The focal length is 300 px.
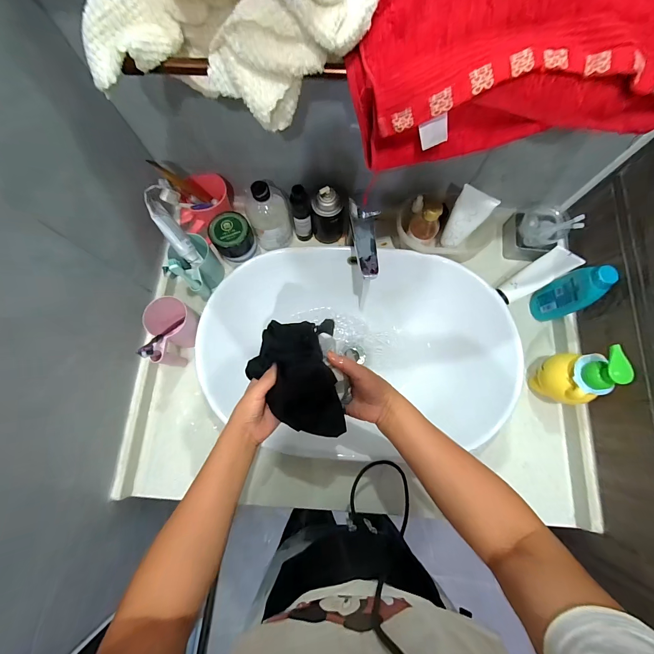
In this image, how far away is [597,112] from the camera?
0.286 metres

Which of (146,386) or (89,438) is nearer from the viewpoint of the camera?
(89,438)

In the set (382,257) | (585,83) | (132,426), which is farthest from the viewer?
(382,257)

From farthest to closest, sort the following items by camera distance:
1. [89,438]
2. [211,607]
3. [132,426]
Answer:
1. [211,607]
2. [132,426]
3. [89,438]

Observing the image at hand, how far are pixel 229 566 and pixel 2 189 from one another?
5.014 ft

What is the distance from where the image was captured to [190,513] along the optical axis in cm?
34.3

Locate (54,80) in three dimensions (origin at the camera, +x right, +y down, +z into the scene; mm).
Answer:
(-337, -304, 374)

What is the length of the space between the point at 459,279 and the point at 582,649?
51.1cm

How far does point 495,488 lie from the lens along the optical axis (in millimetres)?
347

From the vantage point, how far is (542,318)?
0.603 m

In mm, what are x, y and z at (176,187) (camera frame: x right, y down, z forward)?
(-268, -247, 539)

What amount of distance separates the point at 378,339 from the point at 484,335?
21.5 cm

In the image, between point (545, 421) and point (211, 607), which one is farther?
point (211, 607)

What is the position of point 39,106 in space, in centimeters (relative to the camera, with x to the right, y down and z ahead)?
(-34.5, -26.5, 36.4)

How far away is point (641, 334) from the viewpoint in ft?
1.484

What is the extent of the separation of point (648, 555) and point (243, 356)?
686mm

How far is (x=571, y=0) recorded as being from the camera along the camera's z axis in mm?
269

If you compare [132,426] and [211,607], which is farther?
[211,607]

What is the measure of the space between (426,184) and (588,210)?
29.7 centimetres

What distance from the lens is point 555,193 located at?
0.591 meters

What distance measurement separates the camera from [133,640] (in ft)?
0.877

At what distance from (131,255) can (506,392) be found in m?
0.710

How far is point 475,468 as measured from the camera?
14.26 inches
